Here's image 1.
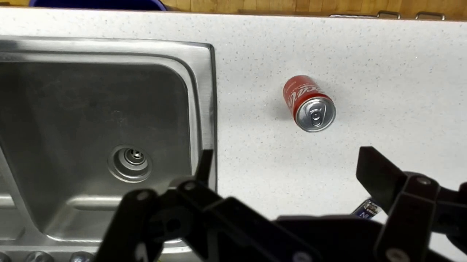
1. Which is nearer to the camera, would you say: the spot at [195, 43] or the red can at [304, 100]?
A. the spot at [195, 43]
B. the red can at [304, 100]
B
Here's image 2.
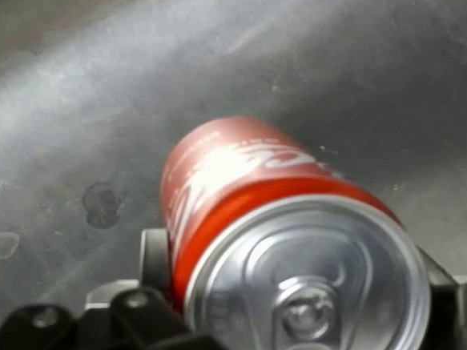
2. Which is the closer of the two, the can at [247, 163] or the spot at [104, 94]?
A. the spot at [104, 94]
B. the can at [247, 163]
B
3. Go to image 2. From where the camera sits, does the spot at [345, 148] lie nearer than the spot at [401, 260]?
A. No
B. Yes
A
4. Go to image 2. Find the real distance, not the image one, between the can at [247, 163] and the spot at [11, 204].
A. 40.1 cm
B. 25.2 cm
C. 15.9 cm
C
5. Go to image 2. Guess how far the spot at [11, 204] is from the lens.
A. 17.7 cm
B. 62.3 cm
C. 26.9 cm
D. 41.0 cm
C
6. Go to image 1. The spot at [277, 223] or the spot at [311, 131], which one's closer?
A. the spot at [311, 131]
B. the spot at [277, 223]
B
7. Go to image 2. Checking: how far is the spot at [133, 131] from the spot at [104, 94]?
2.1 cm
